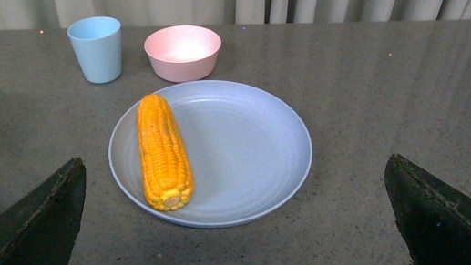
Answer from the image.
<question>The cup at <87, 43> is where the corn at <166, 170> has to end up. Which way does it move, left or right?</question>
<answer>Left.</answer>
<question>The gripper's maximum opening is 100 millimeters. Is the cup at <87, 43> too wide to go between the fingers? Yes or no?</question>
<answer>No.</answer>
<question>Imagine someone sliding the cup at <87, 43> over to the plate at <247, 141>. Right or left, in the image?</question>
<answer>Right.</answer>
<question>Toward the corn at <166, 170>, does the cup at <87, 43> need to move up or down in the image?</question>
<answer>Down.</answer>
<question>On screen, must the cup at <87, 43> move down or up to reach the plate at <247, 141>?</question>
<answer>Down.</answer>
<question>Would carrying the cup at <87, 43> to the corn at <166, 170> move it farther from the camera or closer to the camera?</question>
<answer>Closer.</answer>
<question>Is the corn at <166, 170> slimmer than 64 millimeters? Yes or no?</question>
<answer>Yes.</answer>
